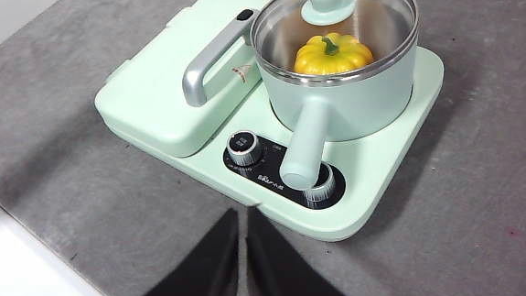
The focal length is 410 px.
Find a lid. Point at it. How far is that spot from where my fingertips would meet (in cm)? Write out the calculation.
Where the fingertips would meet: pixel (243, 221), depth: about 12.3 cm
Lid: pixel (336, 18), depth: about 37.5 cm
Ahead = object depth - fingertip depth = 37.5 - 12.3 = 25.2 cm
Right of the fingertips: about 8.6 cm
Down from the fingertips: about -12.4 cm
Total distance = sqrt(ahead^2 + right^2 + down^2) = sqrt(25.2^2 + 8.6^2 + (-12.4)^2) = 29.4 cm
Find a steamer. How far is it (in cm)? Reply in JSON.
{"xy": [343, 92], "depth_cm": 36.0}
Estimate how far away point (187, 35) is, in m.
0.544
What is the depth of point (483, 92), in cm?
47.6
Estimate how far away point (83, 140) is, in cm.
59.5
